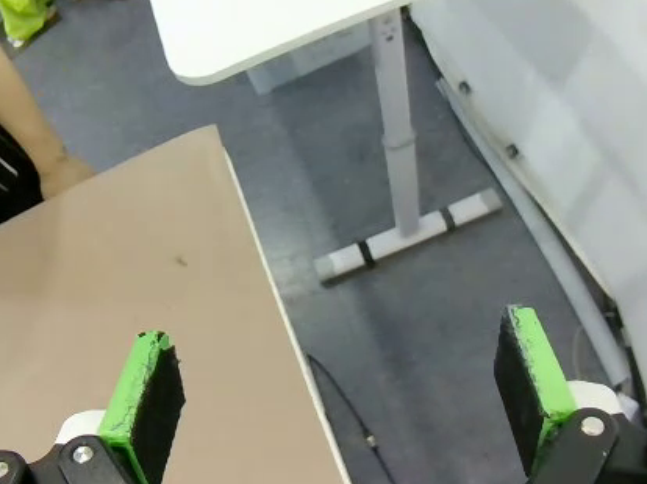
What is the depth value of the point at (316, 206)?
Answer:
165.6 centimeters
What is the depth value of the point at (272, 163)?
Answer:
177.8 centimeters
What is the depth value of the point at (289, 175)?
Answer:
173.3 centimeters
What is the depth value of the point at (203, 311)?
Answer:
51.8 centimeters
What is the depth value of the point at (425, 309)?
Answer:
144.2 centimeters
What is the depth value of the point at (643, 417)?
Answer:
118.7 centimeters
